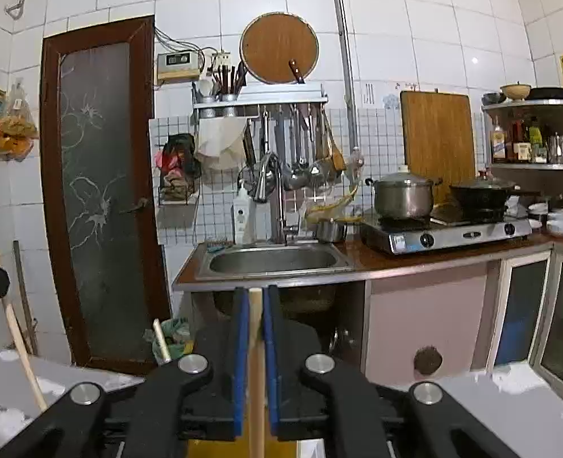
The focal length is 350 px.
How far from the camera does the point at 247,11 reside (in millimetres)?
1445

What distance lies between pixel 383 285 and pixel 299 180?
0.604 meters

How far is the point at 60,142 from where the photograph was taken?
1476mm

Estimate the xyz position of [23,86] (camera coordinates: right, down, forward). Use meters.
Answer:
(-1.368, -0.742, 1.371)

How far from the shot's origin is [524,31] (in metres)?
1.596

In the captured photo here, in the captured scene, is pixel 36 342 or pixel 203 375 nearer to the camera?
pixel 203 375

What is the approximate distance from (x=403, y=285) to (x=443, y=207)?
1.993 feet

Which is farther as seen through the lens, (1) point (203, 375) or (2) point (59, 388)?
(2) point (59, 388)

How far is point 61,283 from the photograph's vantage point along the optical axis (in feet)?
5.208

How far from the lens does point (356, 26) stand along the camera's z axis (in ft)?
4.937

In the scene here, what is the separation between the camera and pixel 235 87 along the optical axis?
4.776 feet

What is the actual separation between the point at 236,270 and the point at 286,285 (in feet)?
0.671

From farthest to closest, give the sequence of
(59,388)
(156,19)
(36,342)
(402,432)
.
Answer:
(36,342) → (156,19) → (59,388) → (402,432)

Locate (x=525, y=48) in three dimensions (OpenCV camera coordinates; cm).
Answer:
(160.5, -109.9, 161.5)

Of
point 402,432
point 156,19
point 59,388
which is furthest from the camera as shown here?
point 156,19

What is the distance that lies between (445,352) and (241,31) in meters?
1.685

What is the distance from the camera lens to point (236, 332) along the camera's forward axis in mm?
95

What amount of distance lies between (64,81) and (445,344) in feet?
7.077

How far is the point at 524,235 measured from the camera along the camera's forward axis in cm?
124.5

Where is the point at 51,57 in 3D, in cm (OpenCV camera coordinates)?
(-119.2, -88.4, 137.3)

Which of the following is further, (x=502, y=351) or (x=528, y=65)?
(x=528, y=65)

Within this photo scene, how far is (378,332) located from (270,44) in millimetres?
1311

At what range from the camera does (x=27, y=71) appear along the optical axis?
136.1 centimetres
